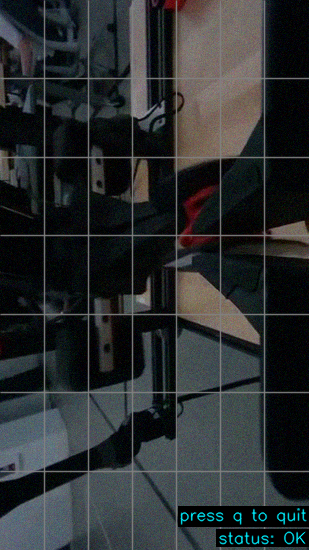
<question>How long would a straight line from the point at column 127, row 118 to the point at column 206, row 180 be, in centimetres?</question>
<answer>47.5</answer>
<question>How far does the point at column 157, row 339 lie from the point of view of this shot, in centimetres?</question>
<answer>63.3</answer>
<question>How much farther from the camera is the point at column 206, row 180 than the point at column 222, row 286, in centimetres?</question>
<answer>5.5</answer>
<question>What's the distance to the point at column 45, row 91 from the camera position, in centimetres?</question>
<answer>227.0</answer>
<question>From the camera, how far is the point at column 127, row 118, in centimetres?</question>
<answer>52.9</answer>
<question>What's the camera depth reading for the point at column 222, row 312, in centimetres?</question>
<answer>48.0</answer>
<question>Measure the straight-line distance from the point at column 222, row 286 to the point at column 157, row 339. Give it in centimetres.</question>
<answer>57.5</answer>
